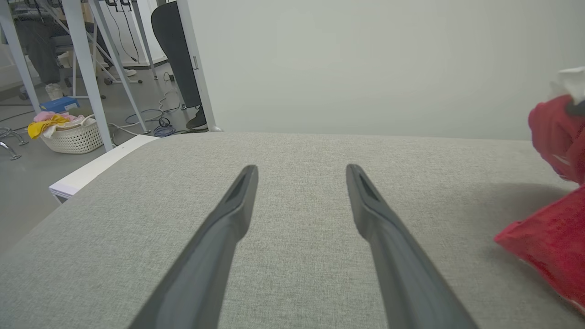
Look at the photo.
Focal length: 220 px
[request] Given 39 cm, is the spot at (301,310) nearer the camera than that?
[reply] Yes
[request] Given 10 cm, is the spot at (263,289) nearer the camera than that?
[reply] No
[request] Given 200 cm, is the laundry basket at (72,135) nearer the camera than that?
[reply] Yes
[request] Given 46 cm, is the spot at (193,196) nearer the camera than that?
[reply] Yes
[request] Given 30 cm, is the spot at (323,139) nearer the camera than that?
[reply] No
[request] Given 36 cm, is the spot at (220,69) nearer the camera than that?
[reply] No
